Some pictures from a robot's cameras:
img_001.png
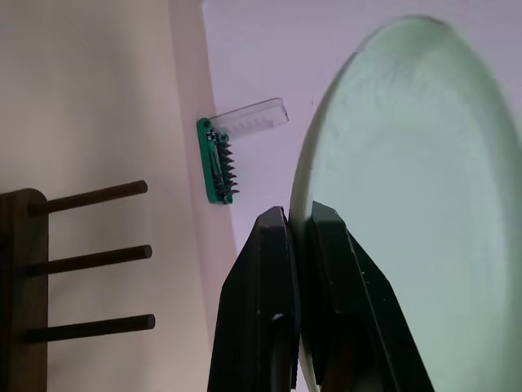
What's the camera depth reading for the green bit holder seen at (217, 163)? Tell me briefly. Looks like 0.600 meters.
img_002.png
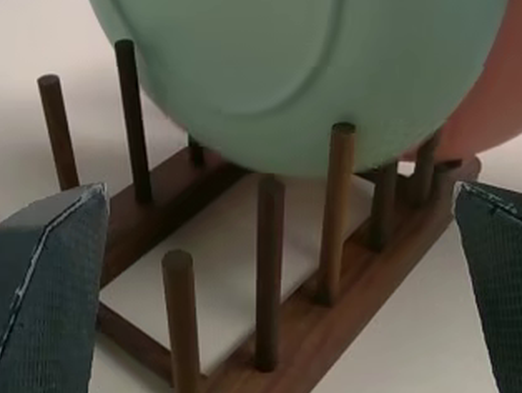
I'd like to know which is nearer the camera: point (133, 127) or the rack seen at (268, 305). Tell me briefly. Closer: the rack seen at (268, 305)
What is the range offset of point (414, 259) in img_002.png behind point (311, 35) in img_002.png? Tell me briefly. Around 0.078 meters deeper.
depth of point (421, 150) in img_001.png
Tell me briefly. The camera is 0.161 meters from point (421, 150) in img_001.png.
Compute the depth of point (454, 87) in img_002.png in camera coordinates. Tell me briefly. 0.207 meters, roughly.
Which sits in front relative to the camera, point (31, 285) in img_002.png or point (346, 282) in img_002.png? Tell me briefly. Point (31, 285) in img_002.png is nearer the lens.
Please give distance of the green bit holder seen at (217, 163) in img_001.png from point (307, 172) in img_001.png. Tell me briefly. My estimate is 0.524 meters.
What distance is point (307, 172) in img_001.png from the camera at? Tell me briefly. Roughly 0.086 meters from the viewpoint.
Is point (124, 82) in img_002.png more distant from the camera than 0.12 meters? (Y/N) Y
